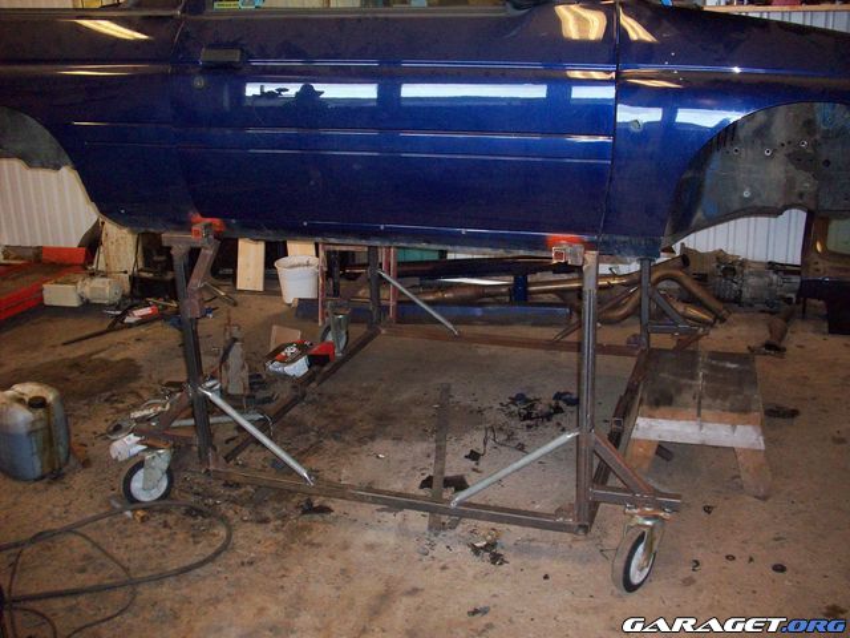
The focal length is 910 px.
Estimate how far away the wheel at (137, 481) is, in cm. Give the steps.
Edge pixels: (122, 481), (174, 481)
Physical span ≈ 16.3 cm
Span in the image = 174 - 122 = 52 px
Distance = focal length · physical span / span in the image = 910 · 16.3 / 52 = 285.2 cm
